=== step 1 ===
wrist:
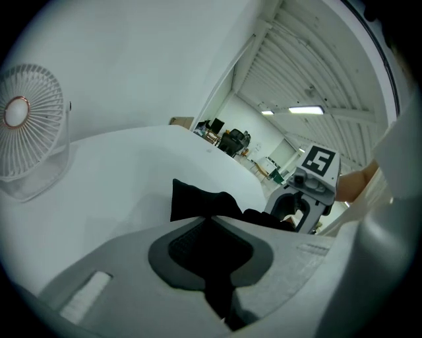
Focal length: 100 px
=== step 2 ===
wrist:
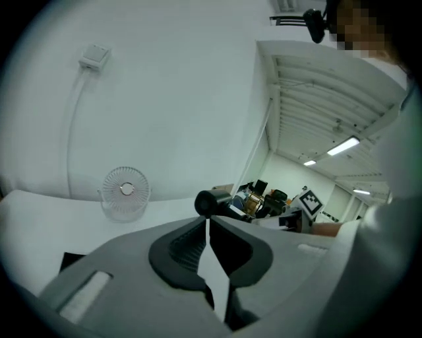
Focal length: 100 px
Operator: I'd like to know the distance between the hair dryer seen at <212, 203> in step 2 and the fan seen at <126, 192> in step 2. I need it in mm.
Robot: 254 millimeters
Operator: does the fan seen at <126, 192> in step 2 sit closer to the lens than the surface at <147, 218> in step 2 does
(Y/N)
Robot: Y
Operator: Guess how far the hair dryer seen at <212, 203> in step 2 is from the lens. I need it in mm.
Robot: Close to 237 millimeters.
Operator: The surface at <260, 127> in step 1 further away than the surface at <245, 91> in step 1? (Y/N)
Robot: Y
